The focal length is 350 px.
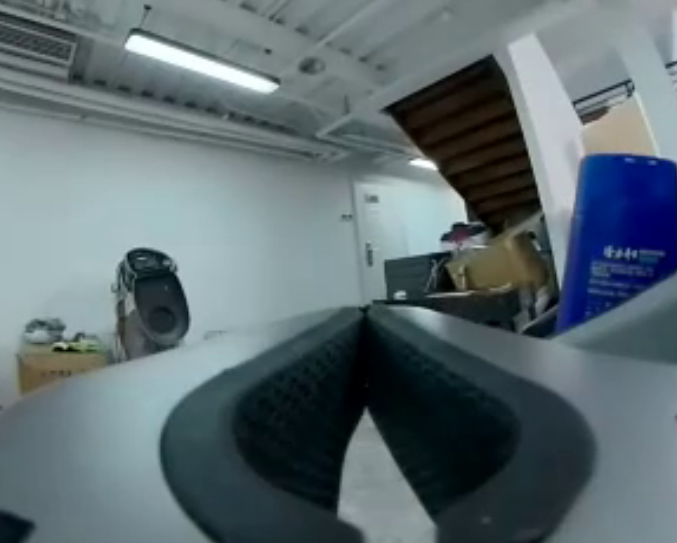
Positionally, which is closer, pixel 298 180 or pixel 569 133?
pixel 569 133

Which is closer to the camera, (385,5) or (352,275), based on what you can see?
(385,5)

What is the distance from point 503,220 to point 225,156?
130.27 inches

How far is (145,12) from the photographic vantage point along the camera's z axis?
5.805 feet

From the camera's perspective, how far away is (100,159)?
2.666 m

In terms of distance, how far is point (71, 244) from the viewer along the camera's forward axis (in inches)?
101.31

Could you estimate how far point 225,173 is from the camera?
3471 millimetres

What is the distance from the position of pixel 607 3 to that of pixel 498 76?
119.2 cm

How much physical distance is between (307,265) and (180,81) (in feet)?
7.798

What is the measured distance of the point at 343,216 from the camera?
178.48 inches

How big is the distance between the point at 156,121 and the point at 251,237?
58.12 inches

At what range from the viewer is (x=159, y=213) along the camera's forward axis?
3046 millimetres

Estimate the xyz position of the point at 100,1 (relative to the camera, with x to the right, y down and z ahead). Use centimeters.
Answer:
(-161.6, -157.7, 160.0)

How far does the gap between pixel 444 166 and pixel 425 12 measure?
76.01 inches

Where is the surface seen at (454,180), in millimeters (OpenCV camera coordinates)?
(1354, -1007, 3924)

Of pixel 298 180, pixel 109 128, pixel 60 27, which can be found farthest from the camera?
pixel 298 180

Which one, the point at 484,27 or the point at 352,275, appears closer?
the point at 484,27

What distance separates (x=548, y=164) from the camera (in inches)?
86.05

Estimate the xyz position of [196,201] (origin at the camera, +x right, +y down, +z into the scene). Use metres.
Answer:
(-1.364, -0.607, 3.287)

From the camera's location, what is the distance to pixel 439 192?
595.9 cm

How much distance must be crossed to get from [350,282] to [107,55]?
3.565 m

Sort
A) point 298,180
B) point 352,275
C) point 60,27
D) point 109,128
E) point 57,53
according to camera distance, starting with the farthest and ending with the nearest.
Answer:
1. point 352,275
2. point 298,180
3. point 109,128
4. point 57,53
5. point 60,27

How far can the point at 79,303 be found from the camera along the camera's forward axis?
8.639 feet
